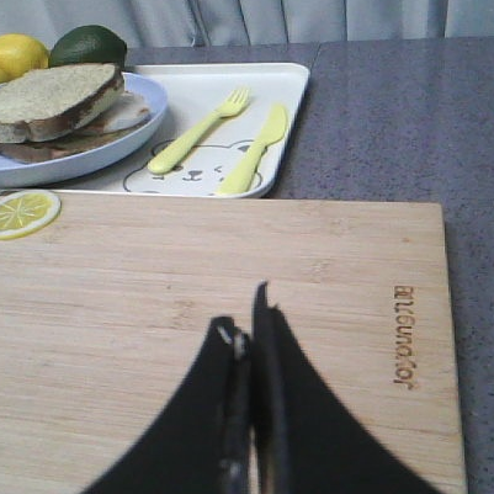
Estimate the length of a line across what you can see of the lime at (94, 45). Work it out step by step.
Real size ≈ 7.5 cm
Endpoints: (54, 45), (126, 46)
Apparent size = √((126 - 54)² + (46 - 45)²) = 72 px
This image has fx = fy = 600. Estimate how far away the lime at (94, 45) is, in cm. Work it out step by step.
Distance = focal length × real size / apparent size = 600 × 7.5 / 72 = 62.5 cm
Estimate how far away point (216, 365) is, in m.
0.09
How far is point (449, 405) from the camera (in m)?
0.27
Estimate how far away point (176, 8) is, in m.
0.75
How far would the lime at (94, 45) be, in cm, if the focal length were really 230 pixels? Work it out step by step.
Distance = focal length × real size / apparent size = 230 × 7.5 / 72 = 24.0 cm
